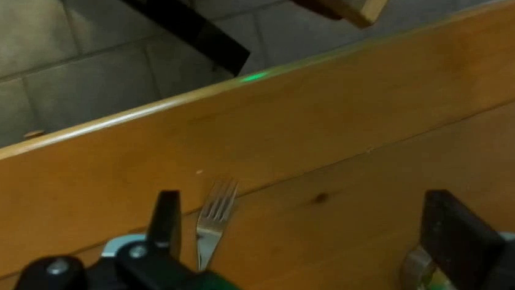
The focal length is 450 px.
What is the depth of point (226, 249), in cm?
36.7
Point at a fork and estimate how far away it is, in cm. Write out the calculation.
Position in the image: (216, 207)
Edge pixels: (198, 254), (229, 179)
Span in the image = √((229 - 198)² + (254 - 179)²) = 81 px
True span ≈ 6.6 cm
Distance from the camera = focal length × true span / span in the image = 450 × 6.6 / 81 = 36.7 cm
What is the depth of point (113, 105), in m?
1.23
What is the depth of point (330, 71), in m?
0.36
